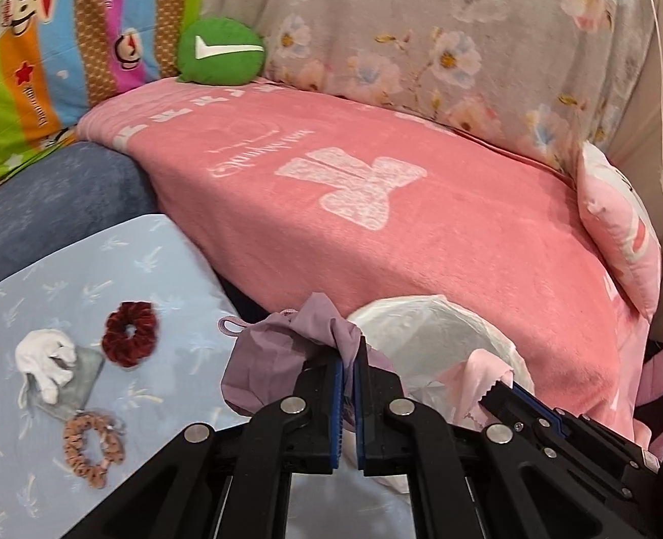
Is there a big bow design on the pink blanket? Yes, a pale one.
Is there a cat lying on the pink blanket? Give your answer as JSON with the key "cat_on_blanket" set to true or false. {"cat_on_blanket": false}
Say the depth of the mauve fabric umbrella sleeve at (269,365). In cm, please. Around 12.9 cm
At what distance from the camera does the dark red velvet scrunchie at (130,334) appear, in cm? Around 29.4 cm
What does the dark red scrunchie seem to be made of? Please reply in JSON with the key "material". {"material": "velvet"}
Depth to the point at (539,206), please. In cm, please. Around 57.7 cm
